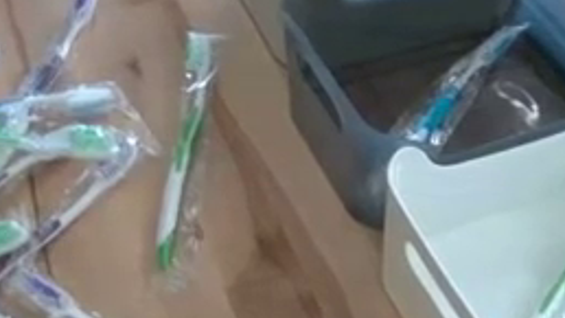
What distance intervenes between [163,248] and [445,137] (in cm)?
18.9

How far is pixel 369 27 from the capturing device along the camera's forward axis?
472 mm

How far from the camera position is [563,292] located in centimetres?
36.8

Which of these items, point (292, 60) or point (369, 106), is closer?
point (292, 60)

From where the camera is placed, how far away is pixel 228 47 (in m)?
0.513

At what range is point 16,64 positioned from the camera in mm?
492

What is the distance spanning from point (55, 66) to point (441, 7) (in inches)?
10.26

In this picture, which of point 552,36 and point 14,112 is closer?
point 14,112

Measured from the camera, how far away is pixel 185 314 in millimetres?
364

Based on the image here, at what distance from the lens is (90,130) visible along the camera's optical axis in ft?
1.420

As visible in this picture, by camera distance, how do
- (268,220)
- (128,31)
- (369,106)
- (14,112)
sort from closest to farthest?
(268,220) → (14,112) → (369,106) → (128,31)

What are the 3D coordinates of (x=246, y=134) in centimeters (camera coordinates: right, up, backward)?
(-2.3, 1.4, -45.6)

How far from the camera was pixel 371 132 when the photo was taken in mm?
363

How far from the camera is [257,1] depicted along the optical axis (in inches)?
19.82

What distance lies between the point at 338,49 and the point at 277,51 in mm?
49

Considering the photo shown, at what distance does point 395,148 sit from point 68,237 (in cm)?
18.6

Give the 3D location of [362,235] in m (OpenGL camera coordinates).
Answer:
(0.045, -0.044, -0.404)

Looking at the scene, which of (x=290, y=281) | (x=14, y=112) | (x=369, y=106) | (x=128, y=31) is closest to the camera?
(x=290, y=281)

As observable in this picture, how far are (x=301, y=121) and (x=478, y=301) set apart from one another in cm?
15.6

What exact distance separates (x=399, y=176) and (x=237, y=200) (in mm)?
117

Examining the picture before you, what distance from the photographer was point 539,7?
0.489 metres

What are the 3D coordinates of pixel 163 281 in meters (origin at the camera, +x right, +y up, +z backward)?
(-0.064, -0.066, -0.377)

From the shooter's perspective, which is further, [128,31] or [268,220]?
[128,31]
